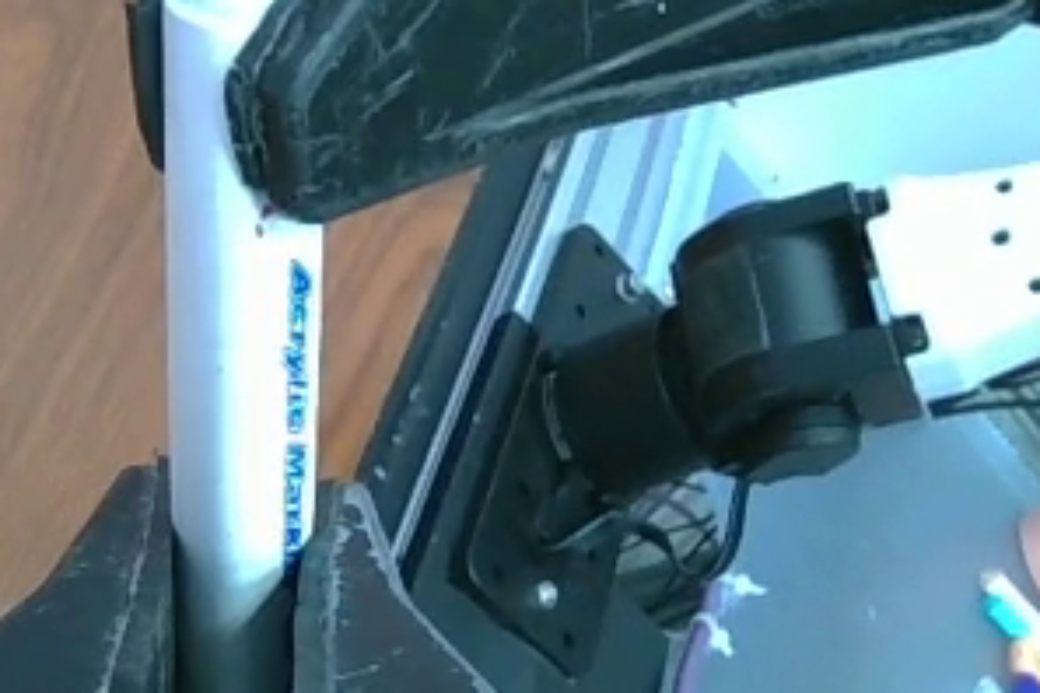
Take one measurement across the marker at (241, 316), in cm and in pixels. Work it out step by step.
Real span ~ 1.2 cm
Opposite edges: (169, 316), (320, 316)
Span in pixels = 320 - 169 = 151 px
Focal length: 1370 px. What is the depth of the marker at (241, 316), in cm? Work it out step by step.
Distance from the camera = focal length * real span / span in pixels = 1370 * 1.2 / 151 = 10.9 cm
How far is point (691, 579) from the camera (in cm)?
55.6
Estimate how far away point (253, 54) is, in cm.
9.9
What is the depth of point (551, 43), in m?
0.11
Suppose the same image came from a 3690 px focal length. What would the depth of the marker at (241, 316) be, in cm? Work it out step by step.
Distance from the camera = focal length * real span / span in pixels = 3690 * 1.2 / 151 = 29.3 cm
